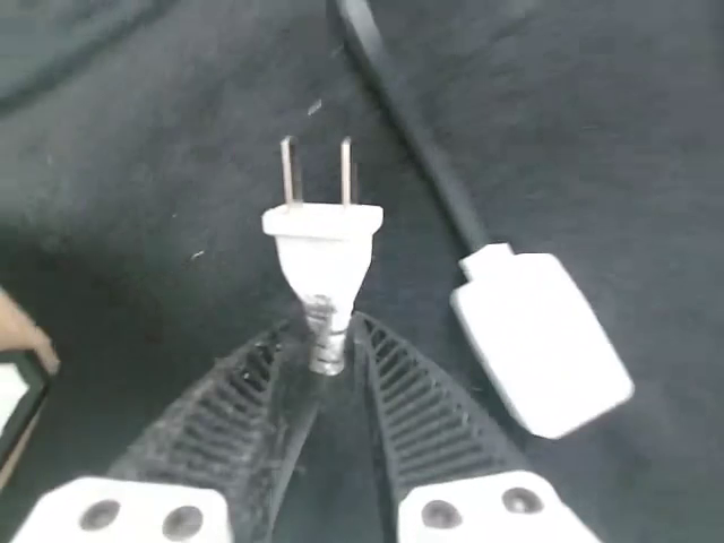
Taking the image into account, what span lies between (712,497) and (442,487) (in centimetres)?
14.3

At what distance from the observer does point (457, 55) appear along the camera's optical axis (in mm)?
161

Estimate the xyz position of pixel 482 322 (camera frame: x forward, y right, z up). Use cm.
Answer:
(14.7, 3.6, -1.7)

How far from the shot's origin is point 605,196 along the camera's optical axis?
0.165 metres

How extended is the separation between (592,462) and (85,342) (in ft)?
0.536

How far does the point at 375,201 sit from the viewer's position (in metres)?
0.161

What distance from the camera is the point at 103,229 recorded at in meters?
0.157

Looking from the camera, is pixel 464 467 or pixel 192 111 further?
pixel 192 111

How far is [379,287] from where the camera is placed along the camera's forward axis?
16.2 centimetres

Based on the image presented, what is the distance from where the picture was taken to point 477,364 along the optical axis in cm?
16.3

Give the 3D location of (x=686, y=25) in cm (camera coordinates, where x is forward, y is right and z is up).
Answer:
(16.4, 10.6, 7.6)

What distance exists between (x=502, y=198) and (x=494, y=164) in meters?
0.011

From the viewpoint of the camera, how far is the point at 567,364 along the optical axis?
147 millimetres

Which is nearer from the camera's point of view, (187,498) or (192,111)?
(187,498)

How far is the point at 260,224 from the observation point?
0.160 meters

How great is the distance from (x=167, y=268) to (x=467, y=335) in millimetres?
96

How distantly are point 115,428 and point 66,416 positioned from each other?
0.60 inches

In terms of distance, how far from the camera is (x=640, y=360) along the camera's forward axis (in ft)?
0.544

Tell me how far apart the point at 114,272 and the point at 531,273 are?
4.91 inches

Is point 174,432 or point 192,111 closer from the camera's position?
point 174,432

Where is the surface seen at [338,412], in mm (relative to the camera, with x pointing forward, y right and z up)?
(162, -6, -47)
